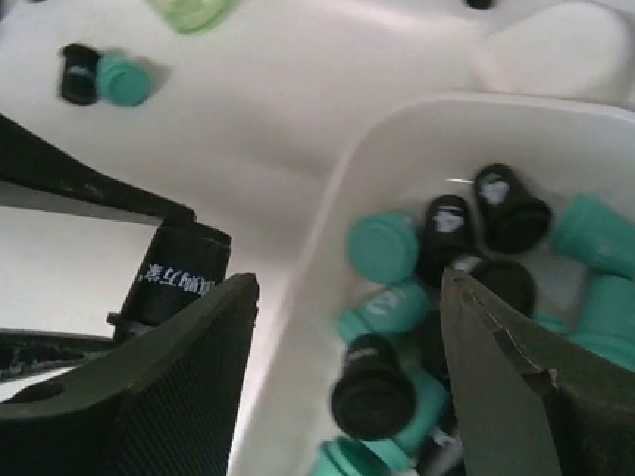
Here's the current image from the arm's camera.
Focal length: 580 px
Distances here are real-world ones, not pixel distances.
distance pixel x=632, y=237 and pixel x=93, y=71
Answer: 0.402m
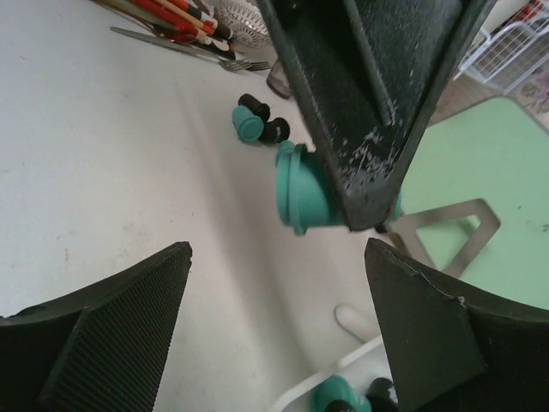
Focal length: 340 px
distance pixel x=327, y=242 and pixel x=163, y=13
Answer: 0.388m
